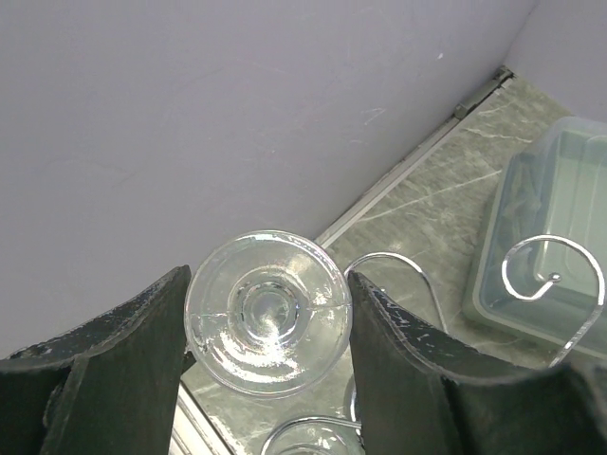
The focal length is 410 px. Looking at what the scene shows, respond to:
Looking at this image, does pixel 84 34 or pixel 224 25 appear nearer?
pixel 84 34

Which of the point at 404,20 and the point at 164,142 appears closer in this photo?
the point at 164,142

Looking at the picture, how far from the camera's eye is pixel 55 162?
0.689ft

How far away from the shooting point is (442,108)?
24.80 inches

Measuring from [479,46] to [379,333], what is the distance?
0.56 m

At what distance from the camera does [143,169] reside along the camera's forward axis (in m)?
0.26

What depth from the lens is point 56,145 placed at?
20.3 cm

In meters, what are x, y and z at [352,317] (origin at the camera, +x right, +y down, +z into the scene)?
(0.015, 0.028, 0.127)

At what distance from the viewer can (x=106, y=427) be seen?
7.3 cm

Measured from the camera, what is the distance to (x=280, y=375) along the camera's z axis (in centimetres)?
12.5

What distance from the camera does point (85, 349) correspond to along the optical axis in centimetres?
7.5

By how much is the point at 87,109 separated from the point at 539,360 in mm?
579

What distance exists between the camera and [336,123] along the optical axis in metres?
0.40

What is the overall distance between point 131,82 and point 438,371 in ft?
0.68

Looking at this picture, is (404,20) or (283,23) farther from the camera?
(404,20)

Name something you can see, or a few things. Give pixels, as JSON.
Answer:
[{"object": "wine glass", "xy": [267, 307]}]

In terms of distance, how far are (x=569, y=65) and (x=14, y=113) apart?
2.320ft

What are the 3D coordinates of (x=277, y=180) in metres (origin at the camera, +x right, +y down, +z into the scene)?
(-0.026, -0.046, 0.404)
